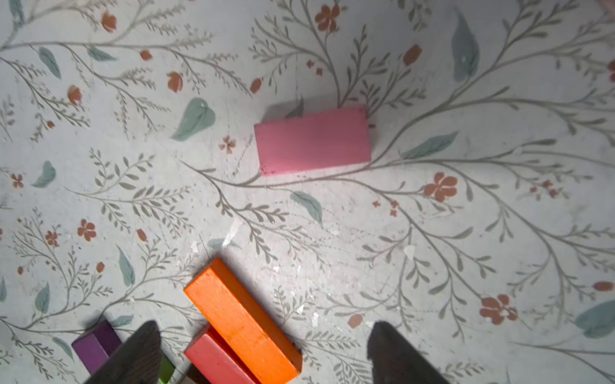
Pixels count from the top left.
Q: depth from camera for the pink block located at (313, 140)
Answer in cm.
A: 14.8
Q: Work out how far the spot at (409, 39) is from the camera's viewpoint. Answer in cm.
A: 14.8
Q: How far off is the spot at (425, 330) from whoever took this picture? Answer in cm.
A: 18.5
Q: i need the depth for the spot at (465, 214)
Answer in cm.
A: 16.7
